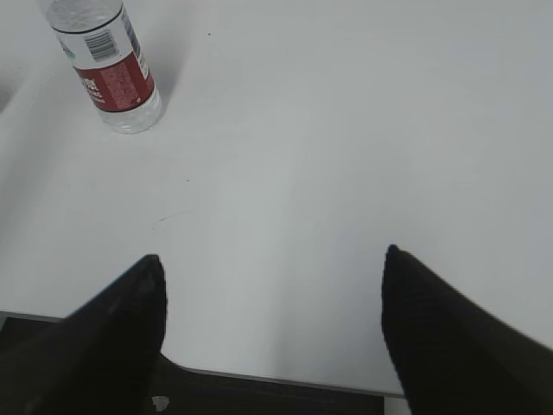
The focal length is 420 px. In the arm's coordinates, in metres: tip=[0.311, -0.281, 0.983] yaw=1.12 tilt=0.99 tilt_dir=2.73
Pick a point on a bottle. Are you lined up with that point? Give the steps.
Bottle: pixel (108, 65)
Going straight down, the gripper lands at: (285, 390)
Gap right in the image ≈ -0.143 m
Gap up in the image ≈ 0.244 m
Image right, in the arm's axes = (cos(yaw), sin(yaw)) = (cos(1.12), sin(1.12)) = (0.436, 0.900)
Image up, in the arm's axes = (-sin(yaw), cos(yaw)) = (-0.900, 0.436)
Move = gap right * image right + gap up * image up = -0.143 * (0.436, 0.900) + 0.244 * (-0.900, 0.436) = (-0.282, -0.022) m
Target = tip + move = (0.311, -0.281) + (-0.282, -0.022) = (0.029, -0.303) m
Length of the move = sqrt((-0.282)^2 + (-0.022)^2) = 0.283 m
Lined up (within 0.02 m)? 0.283 >= 0.02, so no
